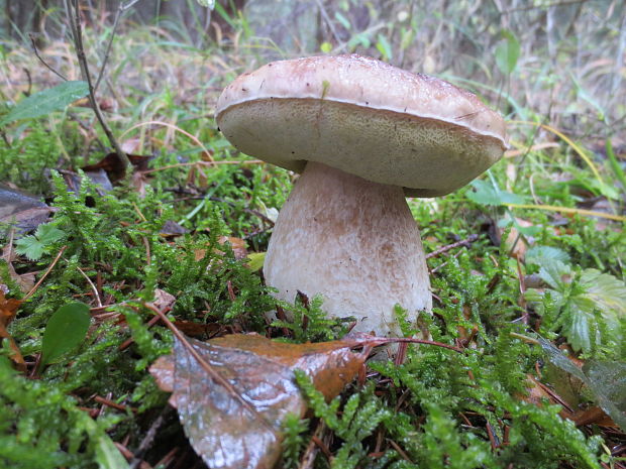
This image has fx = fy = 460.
I'm curious how wide the mushroom located at <357, 173> is. (Unit: millimeters)
106 mm.
Would you say the mushroom stem located at <348, 248> is wider than 120 mm? Reply YES or NO.
NO.
depth check: the brown dried leaf located at <118, 165> vs the mushroom stem located at <348, 248>, which is farther
The brown dried leaf.
